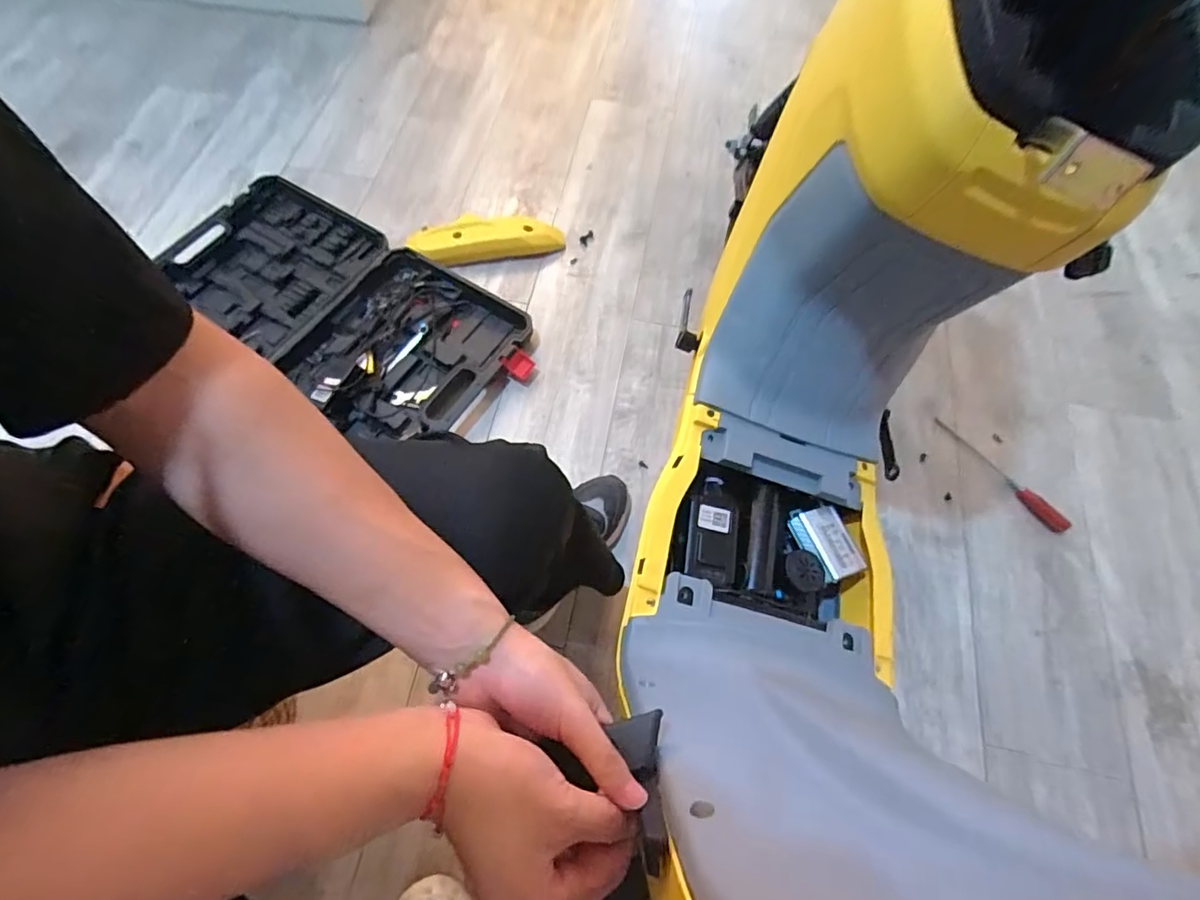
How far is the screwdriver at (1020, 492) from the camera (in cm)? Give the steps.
Edges: (932, 419), (1067, 531)
Actual span across the view ≈ 29.6 cm
Apparent span = √((1067 − 932)² + (531 − 419)²) = 175 px
Focal length ≈ 540 px
Depth = focal length × actual span ÷ apparent span = 540 × 29.6 ÷ 175 = 91.3 cm
